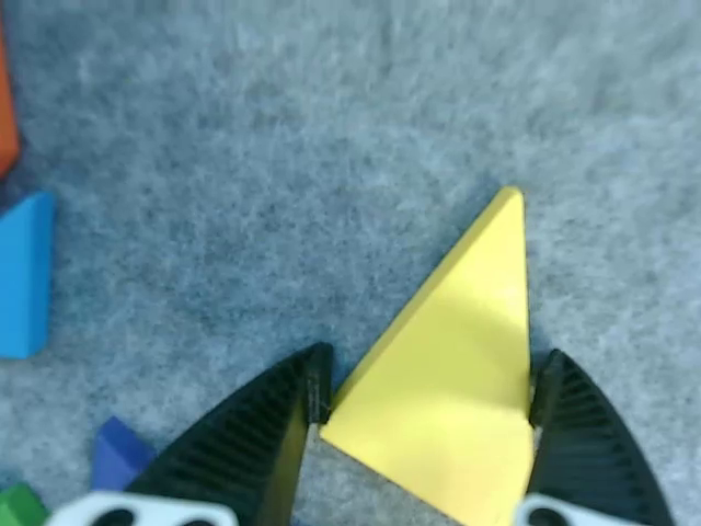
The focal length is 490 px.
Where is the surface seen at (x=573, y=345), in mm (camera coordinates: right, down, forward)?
(49, 19, 116)

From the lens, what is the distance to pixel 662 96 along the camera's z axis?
0.10 metres

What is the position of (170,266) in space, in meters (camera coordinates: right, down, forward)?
(-0.042, 0.001, 0.107)

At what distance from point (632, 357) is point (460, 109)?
0.234 feet

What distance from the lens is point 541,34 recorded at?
0.10m

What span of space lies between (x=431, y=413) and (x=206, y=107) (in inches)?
3.21

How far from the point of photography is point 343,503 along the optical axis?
125mm

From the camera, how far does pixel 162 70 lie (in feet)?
0.32

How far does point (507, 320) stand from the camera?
106 mm

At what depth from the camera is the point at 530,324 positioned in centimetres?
11.4

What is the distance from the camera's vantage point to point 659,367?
0.388 feet

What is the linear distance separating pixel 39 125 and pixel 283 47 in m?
0.05

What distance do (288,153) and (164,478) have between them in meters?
0.06

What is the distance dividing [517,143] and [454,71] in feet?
0.07

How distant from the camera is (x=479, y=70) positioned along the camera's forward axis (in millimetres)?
100

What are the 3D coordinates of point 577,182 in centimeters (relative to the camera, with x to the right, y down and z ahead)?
(4.6, -1.7, 10.7)

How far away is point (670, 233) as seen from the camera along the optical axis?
0.361 feet

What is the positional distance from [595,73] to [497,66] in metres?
0.02
